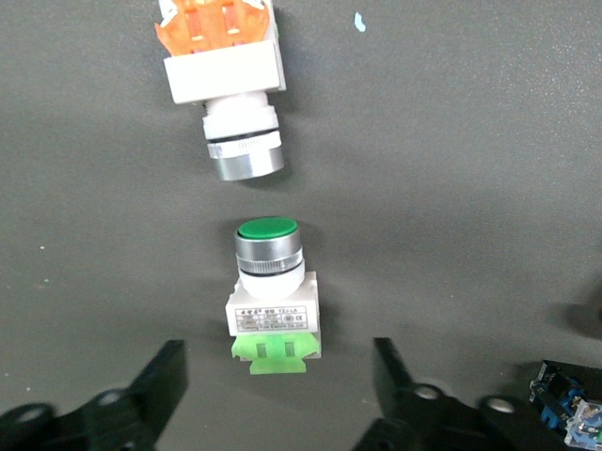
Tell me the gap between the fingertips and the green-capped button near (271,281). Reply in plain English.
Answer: Straight-line range from the fingertips to the green-capped button near (271,281): 4.2 centimetres.
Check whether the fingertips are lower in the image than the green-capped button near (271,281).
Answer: Yes.
